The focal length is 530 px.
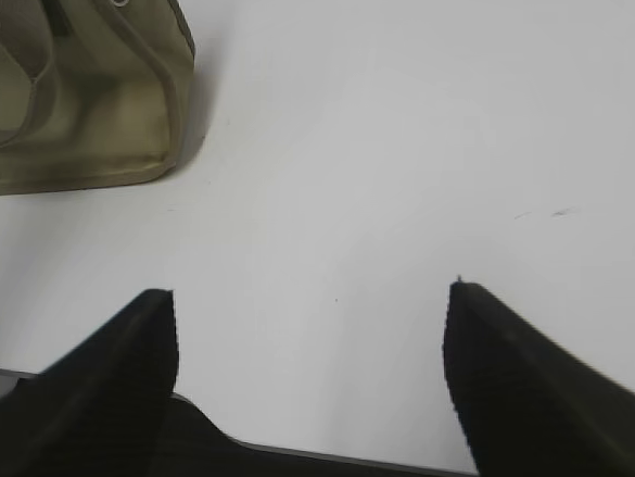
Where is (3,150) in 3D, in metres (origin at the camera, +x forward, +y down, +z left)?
(0.417, -0.069, 0.245)

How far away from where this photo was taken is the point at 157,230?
0.40 meters

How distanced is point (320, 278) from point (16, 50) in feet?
0.83

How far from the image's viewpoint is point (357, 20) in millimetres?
505

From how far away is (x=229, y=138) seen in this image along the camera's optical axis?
44.5cm

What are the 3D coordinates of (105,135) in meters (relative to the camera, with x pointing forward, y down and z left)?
(0.410, -0.080, 0.163)

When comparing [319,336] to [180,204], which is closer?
[319,336]

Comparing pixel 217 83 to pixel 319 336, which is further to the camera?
pixel 217 83

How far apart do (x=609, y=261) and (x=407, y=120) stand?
18.0cm

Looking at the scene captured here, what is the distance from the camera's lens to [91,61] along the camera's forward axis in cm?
37.4

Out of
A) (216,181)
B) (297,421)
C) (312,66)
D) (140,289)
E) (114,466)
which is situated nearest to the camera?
(114,466)

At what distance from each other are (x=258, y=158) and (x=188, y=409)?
19.8cm

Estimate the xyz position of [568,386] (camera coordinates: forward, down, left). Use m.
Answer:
(0.080, 0.022, -0.037)

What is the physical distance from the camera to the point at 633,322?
1.043 feet

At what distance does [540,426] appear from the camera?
0.08 meters

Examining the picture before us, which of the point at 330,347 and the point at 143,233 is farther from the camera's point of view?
the point at 143,233

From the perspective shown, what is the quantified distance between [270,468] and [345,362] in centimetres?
7.3

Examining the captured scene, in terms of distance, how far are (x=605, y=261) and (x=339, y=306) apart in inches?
6.73

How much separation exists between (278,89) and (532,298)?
0.897 ft

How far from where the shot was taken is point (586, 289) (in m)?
0.33

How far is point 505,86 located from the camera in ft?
1.42

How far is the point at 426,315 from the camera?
0.34 meters

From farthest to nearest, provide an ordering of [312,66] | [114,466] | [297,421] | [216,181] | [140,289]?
1. [312,66]
2. [216,181]
3. [140,289]
4. [297,421]
5. [114,466]
